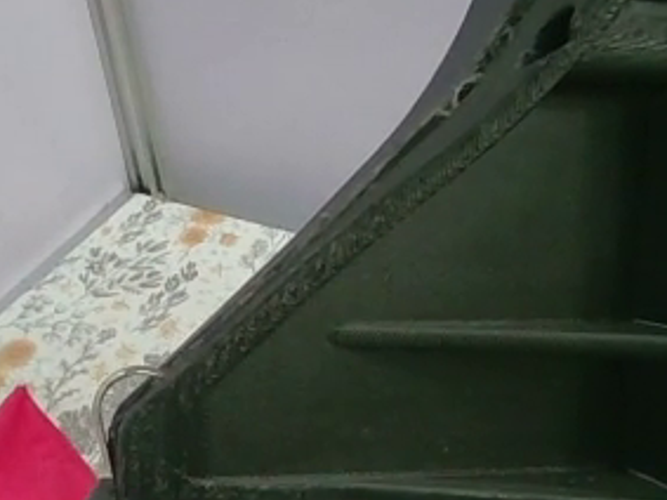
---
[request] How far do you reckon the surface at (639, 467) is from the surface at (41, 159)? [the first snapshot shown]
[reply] 0.85 m.
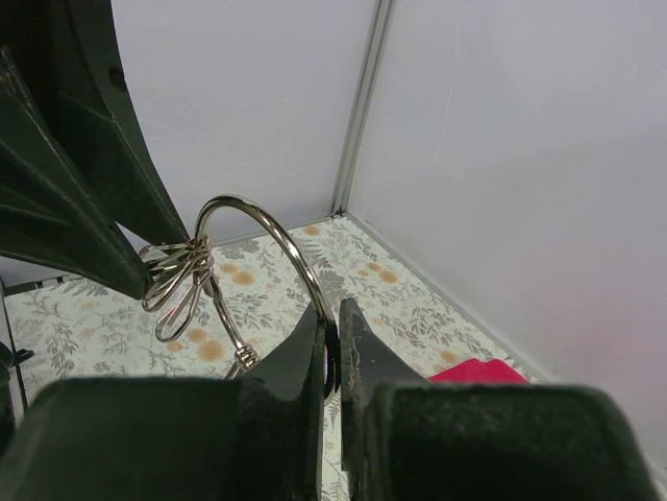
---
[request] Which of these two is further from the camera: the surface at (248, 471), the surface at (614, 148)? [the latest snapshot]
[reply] The surface at (614, 148).
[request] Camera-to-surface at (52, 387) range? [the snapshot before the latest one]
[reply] 0.77 m.
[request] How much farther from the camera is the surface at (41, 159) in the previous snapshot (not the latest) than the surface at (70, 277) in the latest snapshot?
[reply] 0.20 m.
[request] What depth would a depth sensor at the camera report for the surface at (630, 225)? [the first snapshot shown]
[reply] 0.13 m.
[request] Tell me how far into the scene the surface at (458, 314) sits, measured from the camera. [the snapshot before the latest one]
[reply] 0.13 m.
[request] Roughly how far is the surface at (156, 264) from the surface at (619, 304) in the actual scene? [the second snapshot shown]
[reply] 0.69 m.
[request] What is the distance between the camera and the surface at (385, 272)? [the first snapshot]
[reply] 0.13 m.
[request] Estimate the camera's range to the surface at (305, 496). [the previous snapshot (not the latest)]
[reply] 0.12 m.
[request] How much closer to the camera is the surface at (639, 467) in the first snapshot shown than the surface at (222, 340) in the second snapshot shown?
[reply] 0.52 m.
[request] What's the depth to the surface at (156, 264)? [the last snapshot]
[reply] 0.17 m.
